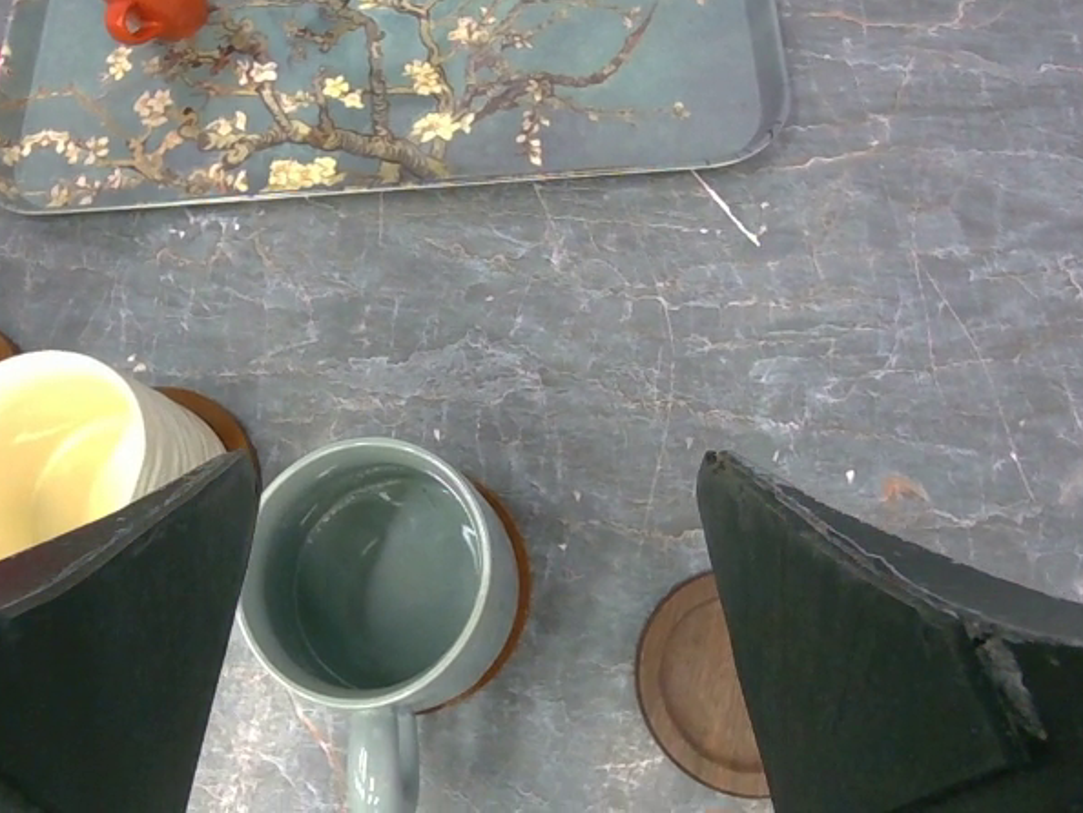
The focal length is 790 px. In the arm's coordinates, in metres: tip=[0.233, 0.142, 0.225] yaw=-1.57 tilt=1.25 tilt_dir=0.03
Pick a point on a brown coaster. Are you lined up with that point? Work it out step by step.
Brown coaster: at (688, 677)
Where the gripper would land if lowered vertically: (530, 584)
Error right in the picture ≈ 0.065 m
Error up in the picture ≈ -0.039 m
Picture right, in the arm's axes = (cos(yaw), sin(yaw)) = (cos(-1.57), sin(-1.57)) = (0.001, -1.000)
Picture up, in the arm's axes = (-sin(yaw), cos(yaw)) = (1.000, 0.001)
Move = error right × picture right + error up × picture up = 0.065 × (0.001, -1.000) + (-0.039) × (1.000, 0.001) = (-0.039, -0.065) m
Goal = tip + move = (0.233, 0.142) + (-0.039, -0.065) = (0.194, 0.077) m
Distance to move = √((-0.039)² + (-0.065)²) = 0.076 m
Lined up (within 0.02 m)? 0.076 ≥ 0.02, so no
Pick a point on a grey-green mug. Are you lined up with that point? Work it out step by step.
Grey-green mug: at (381, 575)
Where the gripper would land if lowered vertically: (530, 584)
Error right in the picture ≈ -0.067 m
Error up in the picture ≈ 0.004 m
Picture right, in the arm's axes = (cos(yaw), sin(yaw)) = (cos(-1.57), sin(-1.57)) = (0.001, -1.000)
Picture up, in the arm's axes = (-sin(yaw), cos(yaw)) = (1.000, 0.001)
Move = error right × picture right + error up × picture up = -0.067 × (0.001, -1.000) + 0.004 × (1.000, 0.001) = (0.004, 0.067) m
Goal = tip + move = (0.233, 0.142) + (0.004, 0.067) = (0.237, 0.209) m
Distance to move = √(0.004² + 0.067²) = 0.067 m
Lined up (within 0.02 m)? 0.067 ≥ 0.02, so no
